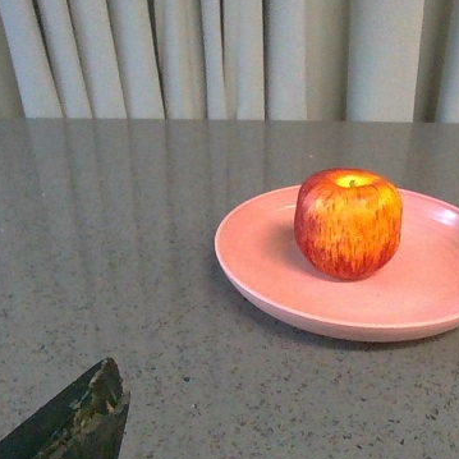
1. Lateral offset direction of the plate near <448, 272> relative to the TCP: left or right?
Right, I think.
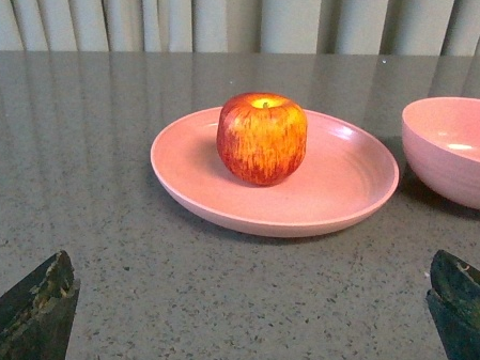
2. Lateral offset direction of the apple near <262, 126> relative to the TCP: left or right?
Right, I think.
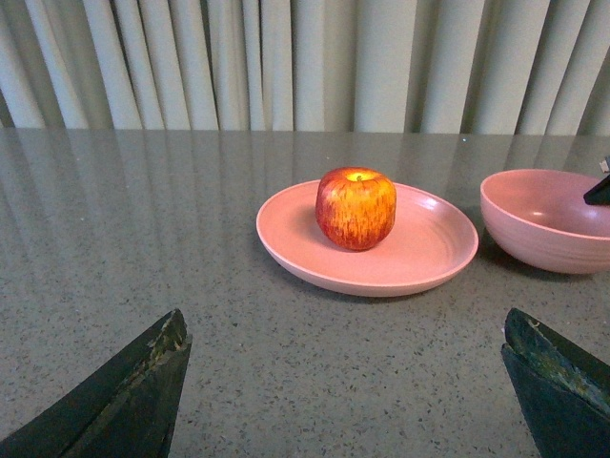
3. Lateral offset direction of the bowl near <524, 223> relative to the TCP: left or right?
Right, I think.
